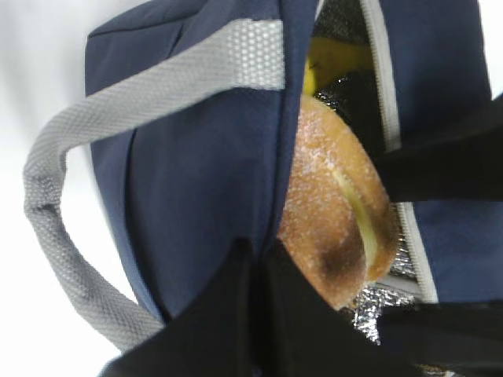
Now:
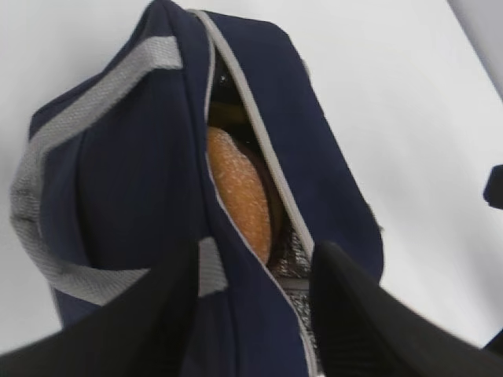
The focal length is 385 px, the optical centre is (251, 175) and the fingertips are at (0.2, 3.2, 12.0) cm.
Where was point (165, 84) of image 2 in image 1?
[249, 114]
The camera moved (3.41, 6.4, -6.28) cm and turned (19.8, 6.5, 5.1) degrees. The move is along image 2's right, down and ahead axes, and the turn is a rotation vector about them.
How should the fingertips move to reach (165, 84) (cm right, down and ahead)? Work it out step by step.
Same point in image 1: (249, 114)
Lens distortion: small
Without the rotation = (249, 114) rotated by (-19.8, -6.5, -5.1) degrees = (205, 251)
Disparity in y = 251 - 84 = 167 px
Pixels from centre = 251 - 175 = 76 px
Depth = (focal length * move down - pixels from centre * move ahead) / disparity = (385 * 6.4 - 76 * (-6.28)) / 167 = (2464 - (-477.28)) / 167 = 2941.28 / 167 = 17.6 cm
Right of the camera = (x - centre x) * depth / focal length = (165 - 251) * 17.6 / 385 = -3.9 cm
Down from the camera = (y - centre y) * depth / focal length = (84 - 175) * 17.6 / 385 = -4.2 cm
From the fingertips = (right, down, depth) - fingertips = (-3.9, -4.2, 17.6) - (0.2, 3.2, 12.0) = (-4.1, -7.4, 5.6) cm
If I closed now, would that point be between the fingertips? no
